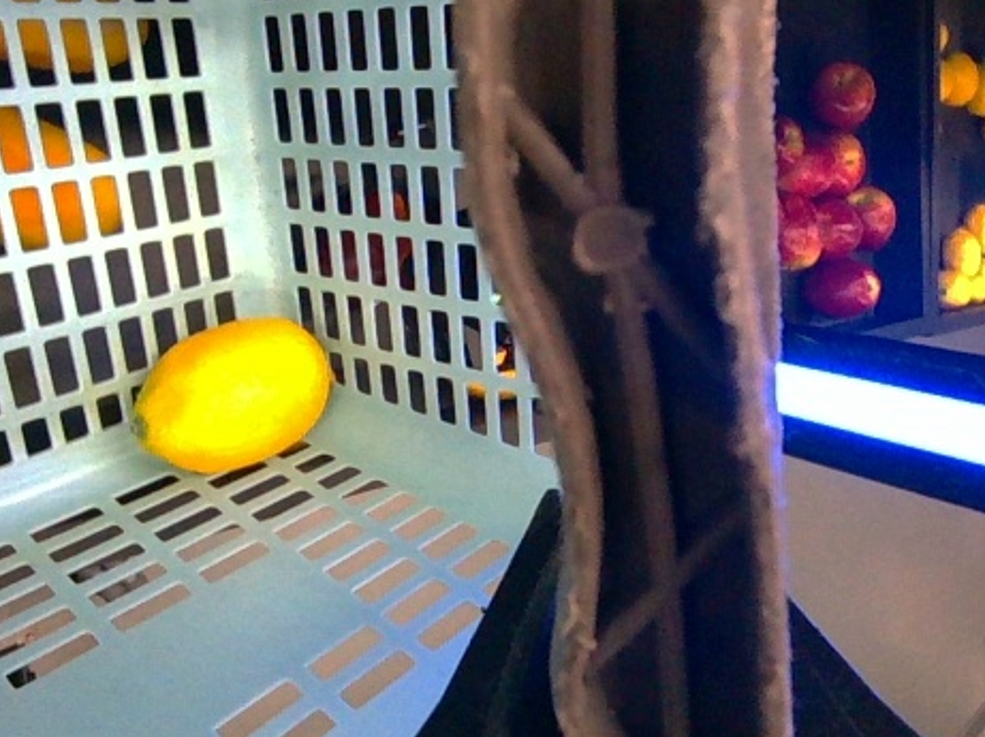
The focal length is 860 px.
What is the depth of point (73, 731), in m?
0.23
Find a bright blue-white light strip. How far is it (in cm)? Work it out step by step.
Location: (924, 426)
Edge pixels: (910, 448), (923, 391)
Span in pixels = √((923 - 910)² + (448 - 391)²) = 58 px
Actual span ≈ 2.0 cm
Depth = focal length × actual span / span in pixels = 860 × 2.0 / 58 = 29.7 cm
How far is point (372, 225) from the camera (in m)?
0.32
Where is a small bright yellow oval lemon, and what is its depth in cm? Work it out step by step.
Location: (236, 394)
Edge pixels: (134, 429), (327, 365)
Span in pixels = √((327 - 134)² + (429 - 365)²) = 203 px
Actual span ≈ 7.6 cm
Depth = focal length × actual span / span in pixels = 860 × 7.6 / 203 = 32.2 cm
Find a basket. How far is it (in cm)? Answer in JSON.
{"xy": [178, 661], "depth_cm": 24.8}
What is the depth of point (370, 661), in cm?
24.9
